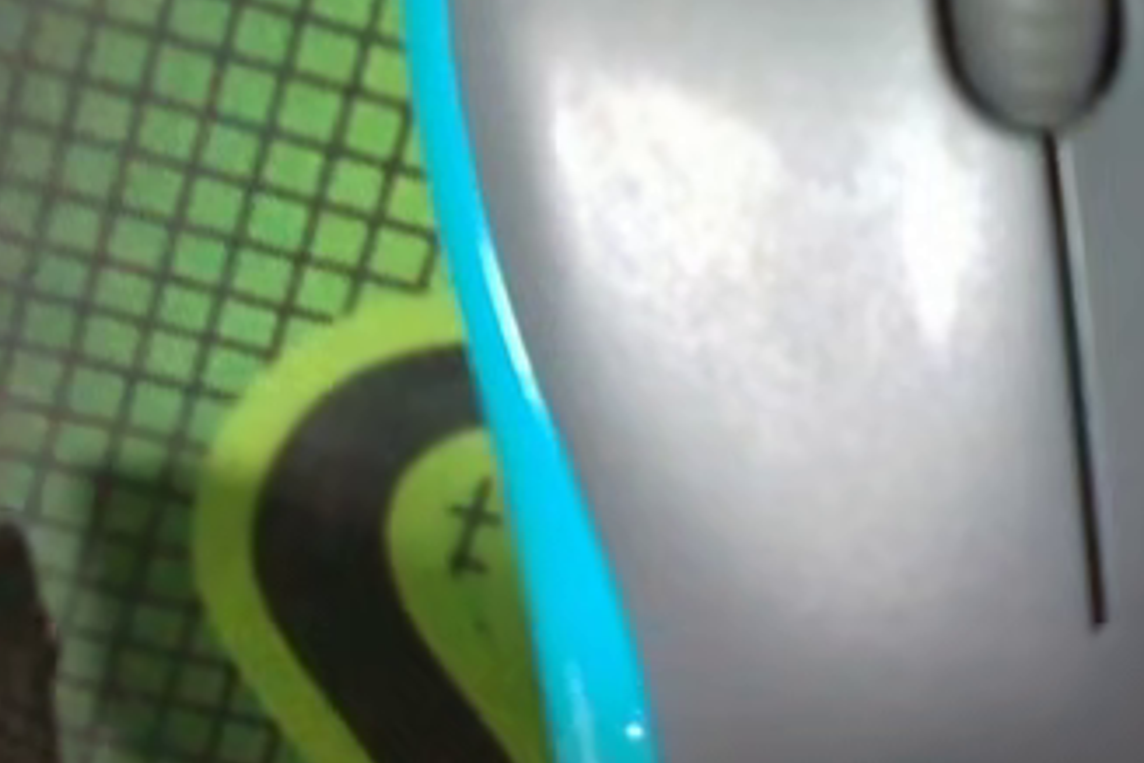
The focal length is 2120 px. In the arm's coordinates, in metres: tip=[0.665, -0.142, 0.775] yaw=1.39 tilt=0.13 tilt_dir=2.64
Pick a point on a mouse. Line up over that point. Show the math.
Mouse: pixel (1012, 295)
Going straight down, the gripper lands at: (835, 651)
Offset right in the image ≈ 0.005 m
Offset up in the image ≈ 0.027 m
Image right, in the arm's axes = (cos(yaw), sin(yaw)) = (cos(1.39), sin(1.39)) = (0.180, 0.984)
Image up, in the arm's axes = (-sin(yaw), cos(yaw)) = (-0.984, 0.180)
Move = offset right * image right + offset up * image up = 0.005 * (0.180, 0.984) + 0.027 * (-0.984, 0.180) = (-0.026, 0.010) m
Target = tip + move = (0.665, -0.142) + (-0.026, 0.010) = (0.639, -0.132) m
Distance to move = sqrt((-0.026)^2 + 0.010^2) = 0.028 m
Lined up already (within 0.02 m)? 0.028 >= 0.02, so no
